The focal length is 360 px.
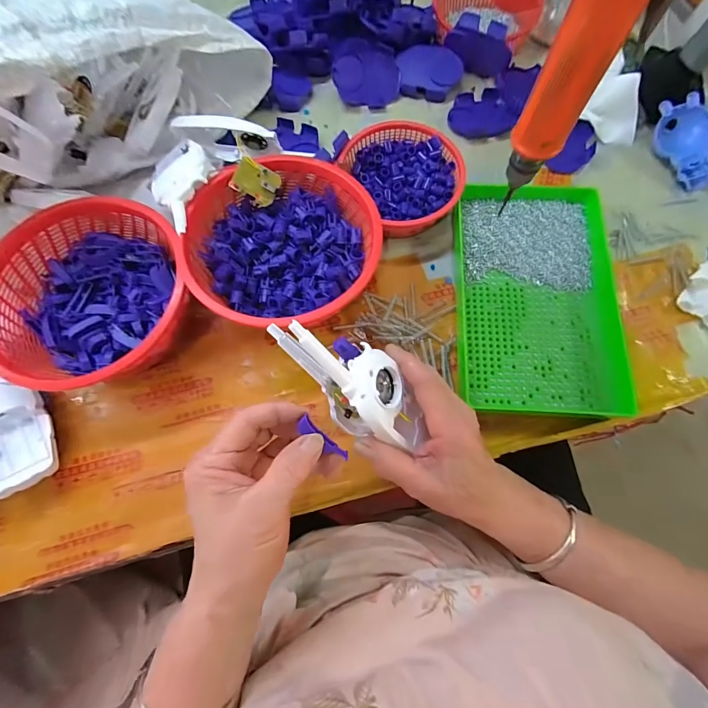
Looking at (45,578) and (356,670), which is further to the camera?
(45,578)

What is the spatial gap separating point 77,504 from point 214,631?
0.218 metres

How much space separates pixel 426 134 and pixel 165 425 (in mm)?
415

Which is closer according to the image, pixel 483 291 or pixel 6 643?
pixel 483 291

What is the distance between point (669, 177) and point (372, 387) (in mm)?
458

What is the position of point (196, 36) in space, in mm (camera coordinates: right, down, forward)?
(-152, -306, 346)

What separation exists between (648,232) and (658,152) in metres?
0.106

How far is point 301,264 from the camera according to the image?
0.359 m

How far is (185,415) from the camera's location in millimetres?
357

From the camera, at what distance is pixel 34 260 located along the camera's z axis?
13.85 inches

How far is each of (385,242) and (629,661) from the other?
0.385 meters

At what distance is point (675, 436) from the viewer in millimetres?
1148

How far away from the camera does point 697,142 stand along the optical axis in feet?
1.358

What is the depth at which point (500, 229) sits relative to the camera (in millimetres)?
387

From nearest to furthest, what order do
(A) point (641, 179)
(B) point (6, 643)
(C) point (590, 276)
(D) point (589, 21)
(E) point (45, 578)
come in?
1. (D) point (589, 21)
2. (E) point (45, 578)
3. (C) point (590, 276)
4. (A) point (641, 179)
5. (B) point (6, 643)

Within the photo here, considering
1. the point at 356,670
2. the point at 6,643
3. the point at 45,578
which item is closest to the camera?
the point at 356,670

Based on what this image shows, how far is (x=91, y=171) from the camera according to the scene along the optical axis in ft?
1.318

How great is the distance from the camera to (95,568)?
0.309m

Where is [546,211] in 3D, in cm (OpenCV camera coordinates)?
(21.1, -15.5, 39.1)

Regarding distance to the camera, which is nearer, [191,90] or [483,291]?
[483,291]

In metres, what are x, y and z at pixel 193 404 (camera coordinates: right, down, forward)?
(-0.161, 0.051, 0.360)

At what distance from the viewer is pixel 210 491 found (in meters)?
0.215

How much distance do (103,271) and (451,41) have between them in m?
0.504
